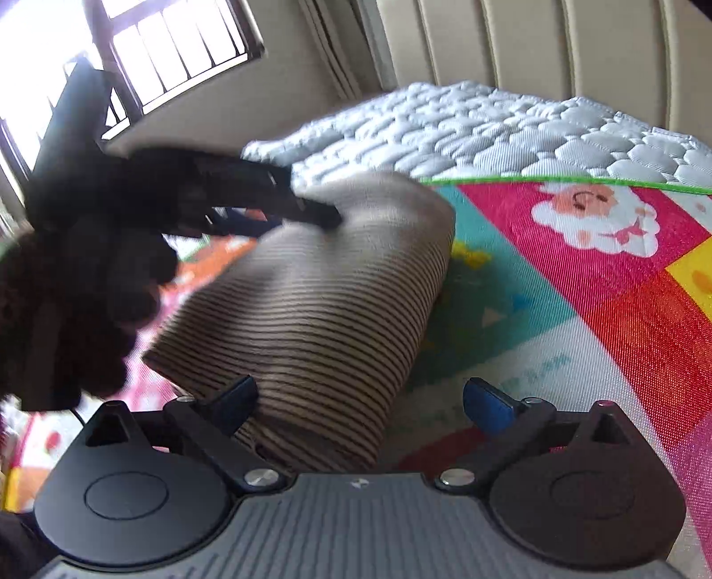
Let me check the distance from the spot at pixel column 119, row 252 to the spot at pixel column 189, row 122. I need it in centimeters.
148.8 cm
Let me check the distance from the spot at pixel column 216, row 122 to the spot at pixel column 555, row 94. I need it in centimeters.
136.2 cm
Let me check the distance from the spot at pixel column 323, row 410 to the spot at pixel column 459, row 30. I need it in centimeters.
78.6 cm
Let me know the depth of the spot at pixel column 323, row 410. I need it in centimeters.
10.7 cm
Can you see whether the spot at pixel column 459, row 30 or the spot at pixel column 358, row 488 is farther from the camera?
The spot at pixel column 459, row 30
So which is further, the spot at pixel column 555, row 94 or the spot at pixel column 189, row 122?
The spot at pixel column 189, row 122
